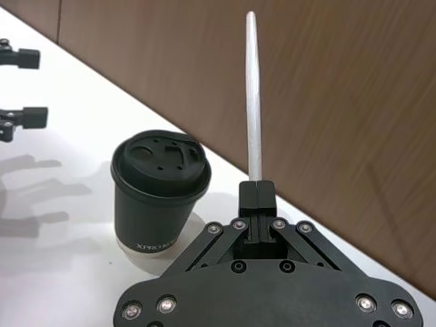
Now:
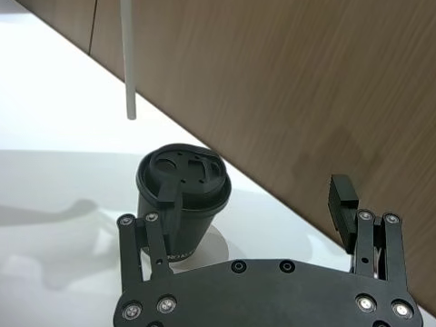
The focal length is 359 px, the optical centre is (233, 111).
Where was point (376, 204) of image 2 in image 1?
[358, 183]
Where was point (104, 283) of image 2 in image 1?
[81, 279]
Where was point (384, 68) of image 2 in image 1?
[362, 45]
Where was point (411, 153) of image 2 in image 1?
[391, 130]
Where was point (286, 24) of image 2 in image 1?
[261, 3]
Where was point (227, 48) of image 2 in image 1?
[201, 31]
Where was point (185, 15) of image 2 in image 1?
out of view
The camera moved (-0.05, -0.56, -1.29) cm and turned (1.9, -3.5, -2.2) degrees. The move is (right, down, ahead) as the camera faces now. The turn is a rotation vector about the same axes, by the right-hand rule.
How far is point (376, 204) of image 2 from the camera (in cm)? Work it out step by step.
In image 1: (358, 183)
Lens distortion: small
With the camera's turn undone = (358, 183) rotated by (-1.9, 3.5, 2.2) degrees = (381, 203)
Parallax in x = 381 - 376 = 5 px, too small to triangulate
Estimated depth ≈ 42.0 cm
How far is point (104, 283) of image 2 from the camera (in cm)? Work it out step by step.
In image 1: (81, 279)
Lens distortion: small
With the camera's turn undone = (81, 279) rotated by (-1.9, 3.5, 2.2) degrees = (98, 284)
Parallax in x = 98 - 104 = -6 px, too small to triangulate
Estimated depth ≈ 32.2 cm
